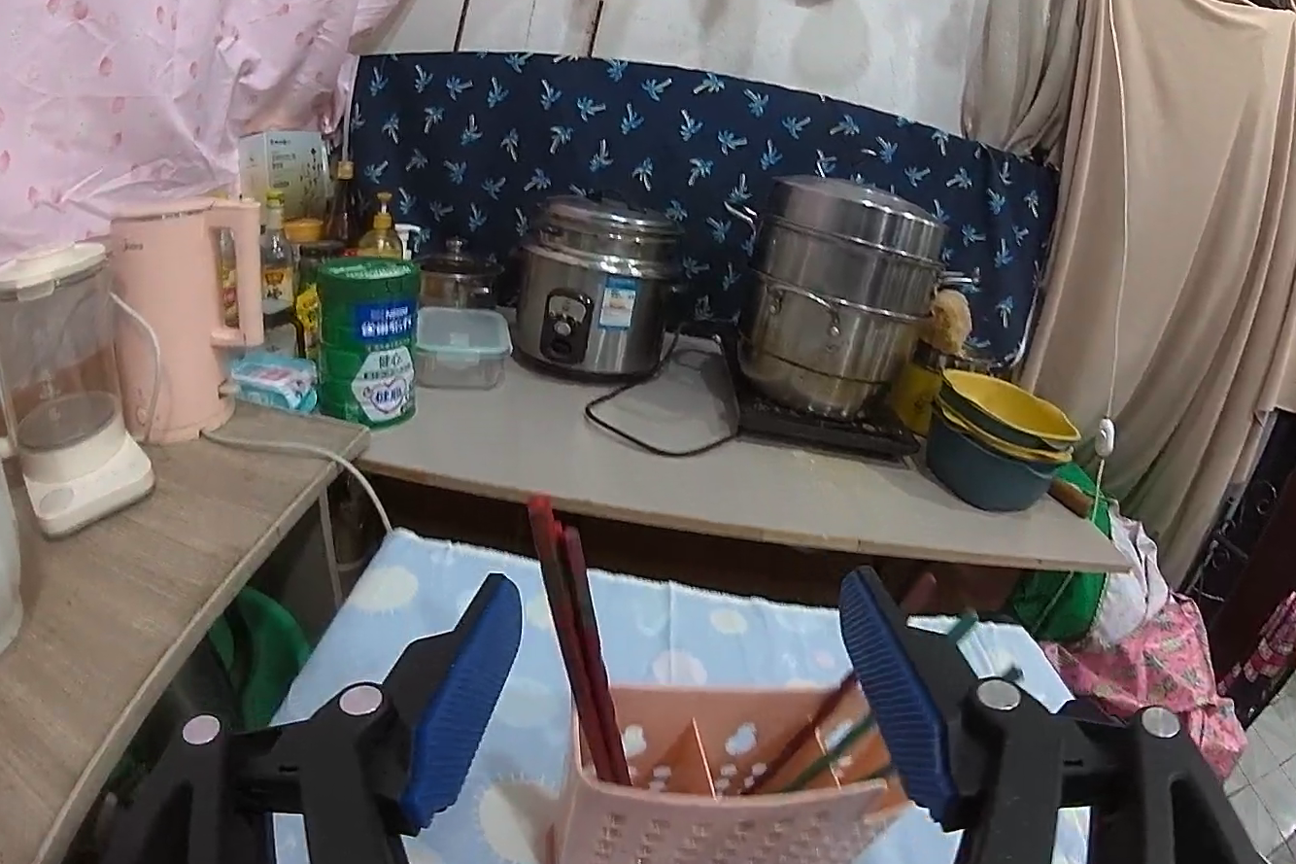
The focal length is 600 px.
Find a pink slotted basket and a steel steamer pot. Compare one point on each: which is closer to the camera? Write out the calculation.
Pink slotted basket: at (666, 844), depth ≈ 21.7 cm
Steel steamer pot: at (845, 264), depth ≈ 74.1 cm
Comparison: 21.7 < 74.1
Closer: pink slotted basket
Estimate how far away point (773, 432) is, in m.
0.838
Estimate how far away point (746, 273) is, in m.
1.129
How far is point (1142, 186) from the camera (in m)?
0.849
